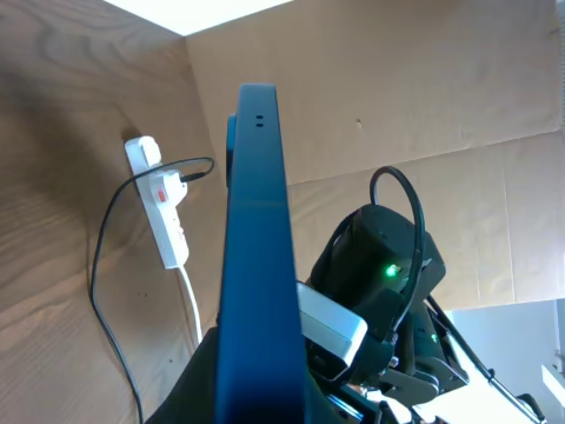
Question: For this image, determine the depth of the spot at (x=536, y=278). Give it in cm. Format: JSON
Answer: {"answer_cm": 95.8}

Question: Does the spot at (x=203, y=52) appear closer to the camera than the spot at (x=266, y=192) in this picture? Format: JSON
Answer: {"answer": false}

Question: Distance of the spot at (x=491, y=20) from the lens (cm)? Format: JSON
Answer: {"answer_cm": 80.6}

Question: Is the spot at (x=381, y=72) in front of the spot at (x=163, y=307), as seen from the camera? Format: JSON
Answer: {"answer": false}

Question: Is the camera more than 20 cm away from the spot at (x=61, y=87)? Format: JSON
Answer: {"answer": true}

